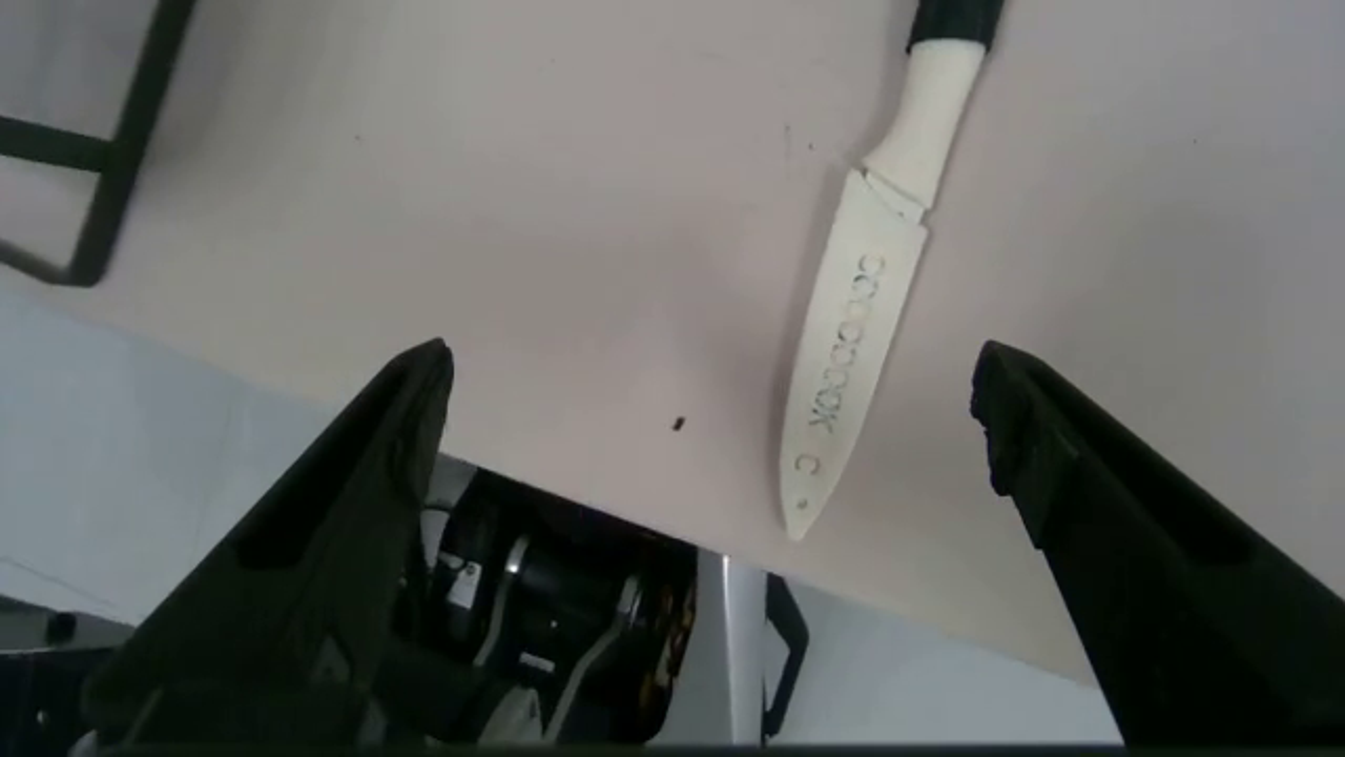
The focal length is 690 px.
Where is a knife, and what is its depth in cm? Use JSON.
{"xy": [875, 242], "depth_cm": 20.3}
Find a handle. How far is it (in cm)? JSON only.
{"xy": [904, 165], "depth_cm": 19.7}
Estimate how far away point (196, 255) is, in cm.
24.8
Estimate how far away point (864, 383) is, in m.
0.208
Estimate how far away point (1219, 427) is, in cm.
20.1
